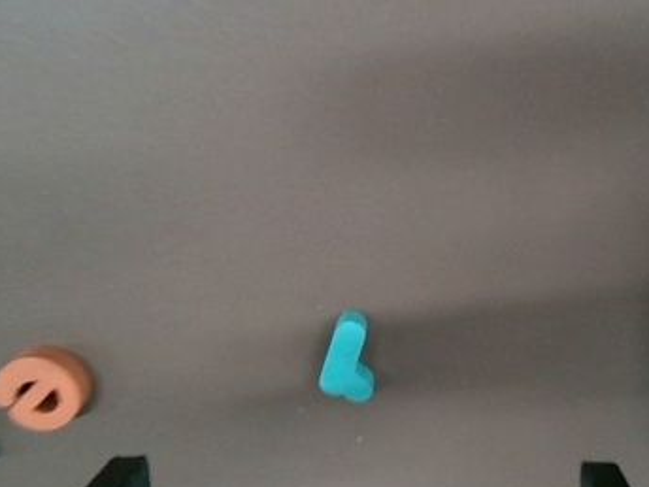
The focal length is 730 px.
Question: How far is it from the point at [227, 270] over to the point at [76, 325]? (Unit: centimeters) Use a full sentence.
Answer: A straight line from the point at [227, 270] to the point at [76, 325] would be 5.1 centimeters long.

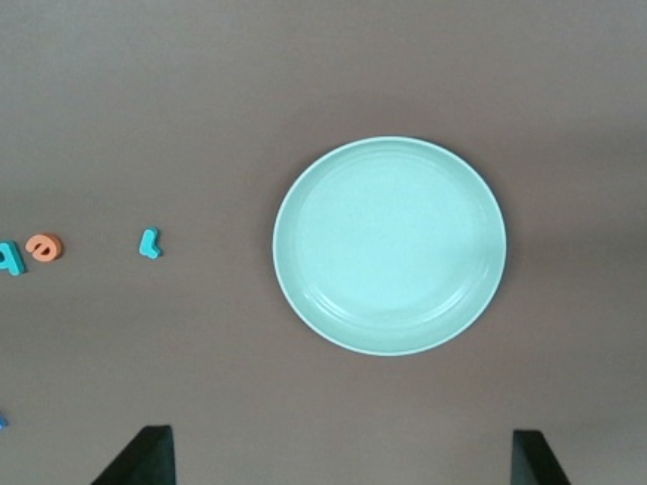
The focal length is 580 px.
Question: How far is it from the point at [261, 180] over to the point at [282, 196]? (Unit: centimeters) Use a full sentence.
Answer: A straight line from the point at [261, 180] to the point at [282, 196] would be 2.2 centimeters long.

